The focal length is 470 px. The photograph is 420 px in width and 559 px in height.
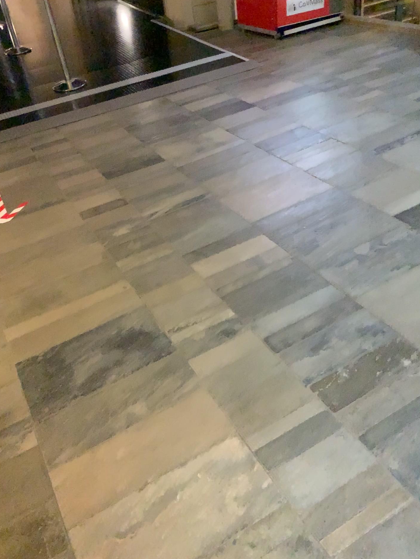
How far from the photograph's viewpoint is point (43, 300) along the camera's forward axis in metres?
2.31

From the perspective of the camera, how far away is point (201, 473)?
1.50 metres

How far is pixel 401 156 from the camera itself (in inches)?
119

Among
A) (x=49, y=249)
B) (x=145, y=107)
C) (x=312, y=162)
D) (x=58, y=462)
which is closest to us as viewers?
(x=58, y=462)

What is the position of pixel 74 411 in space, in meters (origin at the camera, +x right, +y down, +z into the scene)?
(-0.50, 0.49, 1.75)

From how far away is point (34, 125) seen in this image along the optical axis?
4353 mm

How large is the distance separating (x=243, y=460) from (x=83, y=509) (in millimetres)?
515

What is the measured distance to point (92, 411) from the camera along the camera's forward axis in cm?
174

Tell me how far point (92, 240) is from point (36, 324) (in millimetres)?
675

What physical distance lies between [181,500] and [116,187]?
2.21m

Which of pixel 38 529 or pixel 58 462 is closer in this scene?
pixel 38 529

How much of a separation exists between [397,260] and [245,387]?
1.00 meters

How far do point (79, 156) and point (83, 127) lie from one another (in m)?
0.64

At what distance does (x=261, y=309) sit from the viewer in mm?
2074

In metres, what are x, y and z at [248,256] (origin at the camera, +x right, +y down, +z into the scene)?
(0.19, -0.12, 2.39)

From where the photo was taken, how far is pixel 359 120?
3565 millimetres

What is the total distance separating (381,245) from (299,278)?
0.47m

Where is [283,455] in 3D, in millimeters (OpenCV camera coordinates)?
(235, 564, 1518)

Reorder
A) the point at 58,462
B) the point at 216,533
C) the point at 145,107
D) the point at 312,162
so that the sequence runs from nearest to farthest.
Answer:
the point at 216,533, the point at 58,462, the point at 312,162, the point at 145,107

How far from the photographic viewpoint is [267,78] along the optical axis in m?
4.66

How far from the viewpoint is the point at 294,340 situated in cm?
191

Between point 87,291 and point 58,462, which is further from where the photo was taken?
point 87,291

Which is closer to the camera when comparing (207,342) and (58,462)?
(58,462)
